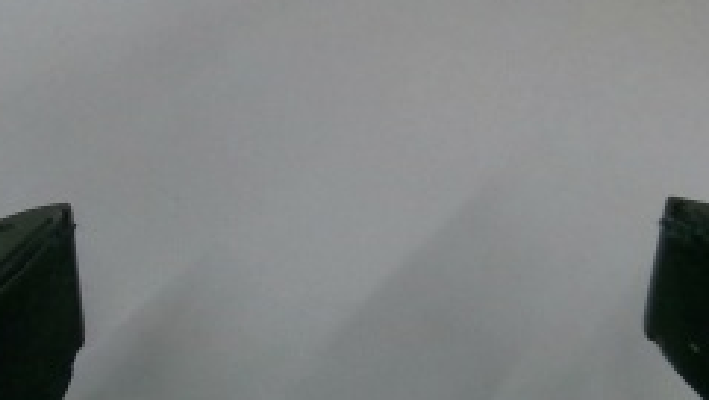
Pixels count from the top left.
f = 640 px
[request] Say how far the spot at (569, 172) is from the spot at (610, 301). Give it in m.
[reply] ~0.029 metres
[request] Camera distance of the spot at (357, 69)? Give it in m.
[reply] ~0.150 metres
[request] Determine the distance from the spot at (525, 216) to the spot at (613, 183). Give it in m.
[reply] ~0.022 metres
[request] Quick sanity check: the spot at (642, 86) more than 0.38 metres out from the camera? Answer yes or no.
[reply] No
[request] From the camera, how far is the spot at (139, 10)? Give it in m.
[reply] ~0.150 metres
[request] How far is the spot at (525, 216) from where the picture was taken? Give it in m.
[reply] ~0.138 metres
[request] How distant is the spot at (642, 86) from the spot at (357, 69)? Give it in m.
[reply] ~0.068 metres
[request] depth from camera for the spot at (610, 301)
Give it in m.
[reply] ~0.131 metres
